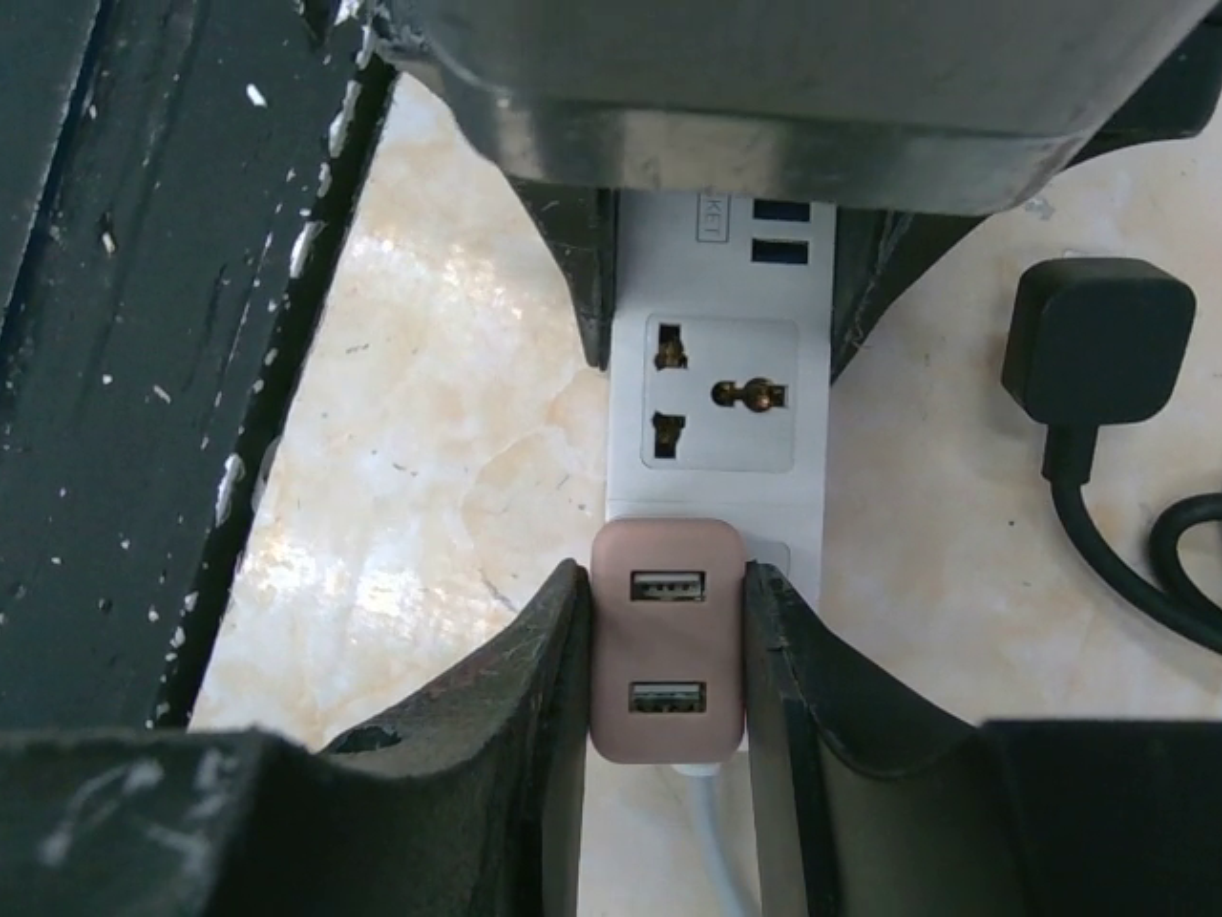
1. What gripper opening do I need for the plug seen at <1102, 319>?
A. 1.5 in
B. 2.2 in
A
